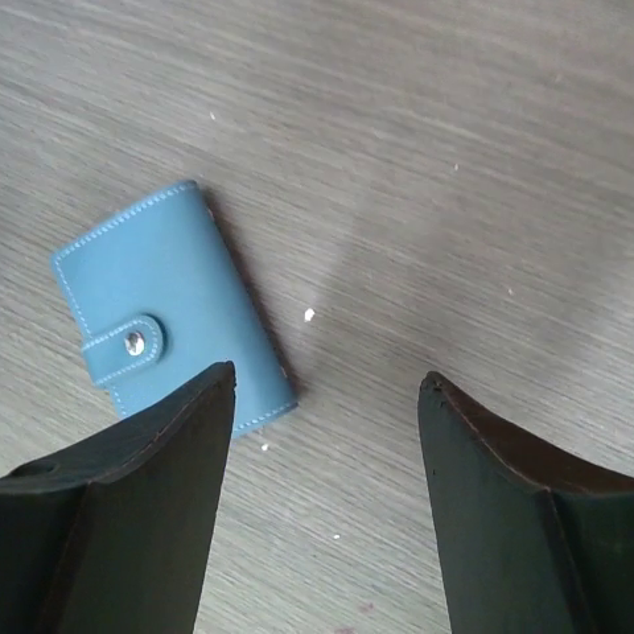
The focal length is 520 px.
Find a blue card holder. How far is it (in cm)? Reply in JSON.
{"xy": [160, 303], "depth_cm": 21.0}
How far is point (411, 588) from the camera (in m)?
0.217
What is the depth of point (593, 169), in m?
0.191
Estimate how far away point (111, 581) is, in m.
0.069
